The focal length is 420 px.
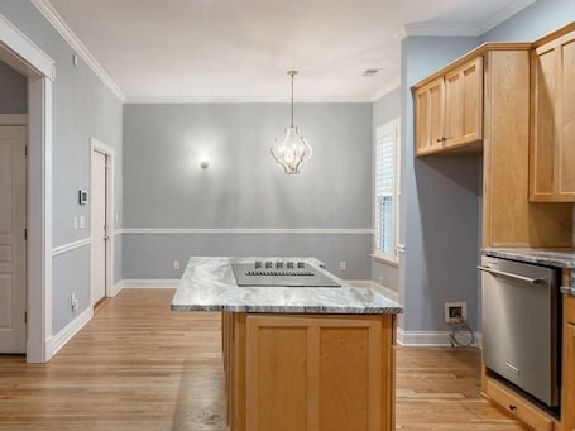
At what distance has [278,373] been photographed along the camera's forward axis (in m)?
1.83

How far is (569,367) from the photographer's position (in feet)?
7.72

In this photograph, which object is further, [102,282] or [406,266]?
[102,282]

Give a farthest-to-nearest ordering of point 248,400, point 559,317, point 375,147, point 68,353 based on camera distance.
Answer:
1. point 375,147
2. point 68,353
3. point 559,317
4. point 248,400

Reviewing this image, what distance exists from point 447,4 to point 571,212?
1878 mm

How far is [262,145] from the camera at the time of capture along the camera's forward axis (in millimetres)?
6317

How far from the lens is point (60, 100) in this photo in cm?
358

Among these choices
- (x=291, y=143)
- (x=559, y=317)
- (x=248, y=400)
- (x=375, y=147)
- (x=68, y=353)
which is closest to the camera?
(x=248, y=400)

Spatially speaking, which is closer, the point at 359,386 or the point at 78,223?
the point at 359,386

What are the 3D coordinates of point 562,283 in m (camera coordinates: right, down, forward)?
(1.48, 0.37, 2.40)

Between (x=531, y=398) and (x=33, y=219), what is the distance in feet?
12.2

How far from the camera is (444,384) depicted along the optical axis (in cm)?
322

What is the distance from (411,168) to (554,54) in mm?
1461

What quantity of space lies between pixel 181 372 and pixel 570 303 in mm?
2617

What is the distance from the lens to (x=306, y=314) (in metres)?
1.83

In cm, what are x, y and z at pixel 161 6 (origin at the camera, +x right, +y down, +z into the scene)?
(-103, -169, 327)

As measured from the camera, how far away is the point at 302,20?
11.9 feet

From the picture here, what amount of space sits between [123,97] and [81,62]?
5.96 ft

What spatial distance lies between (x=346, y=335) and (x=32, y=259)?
108 inches

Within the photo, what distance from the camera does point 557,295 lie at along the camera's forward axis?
2409mm

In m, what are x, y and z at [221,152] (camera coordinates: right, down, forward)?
(-1.02, -0.97, 6.27)

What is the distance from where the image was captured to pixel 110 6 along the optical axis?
10.6 feet

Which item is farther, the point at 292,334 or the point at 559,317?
the point at 559,317
